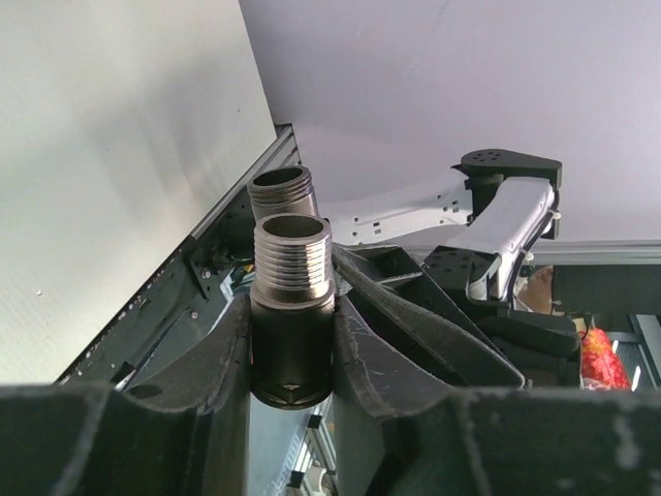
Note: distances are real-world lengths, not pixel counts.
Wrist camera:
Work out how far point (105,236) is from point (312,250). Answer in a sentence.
Point (105,236) and point (312,250) sit about 37.5 cm from each other.
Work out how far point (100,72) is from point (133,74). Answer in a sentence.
Point (100,72) and point (133,74) sit about 4.7 cm from each other.
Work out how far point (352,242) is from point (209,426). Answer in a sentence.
Point (352,242) and point (209,426) sit about 50.0 cm from each other.
